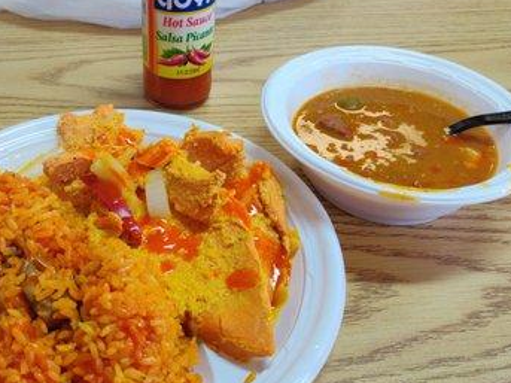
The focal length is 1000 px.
Q1. Check: the spot at column 90, row 292 nearer than 79 cm to camera?
1) No
2) Yes
A1. 2) Yes

Q2. Report the depth value at the white bowl at column 405, row 76.
1) 29 cm
2) 60 cm
3) 7 cm
4) 14 cm
A2. 2) 60 cm

Q3. Could you tell me how far apart the broth at column 395, row 137 and the spot at column 90, row 292 really are?
1) 48 cm
2) 74 cm
3) 32 cm
4) 21 cm
A3. 4) 21 cm

Q4. Is the bottle label more distant from the camera than 40 cm?
1) No
2) Yes
A4. 2) Yes

Q5. Distance of the broth from the lens?
1) 57 cm
2) 15 cm
3) 29 cm
A5. 1) 57 cm

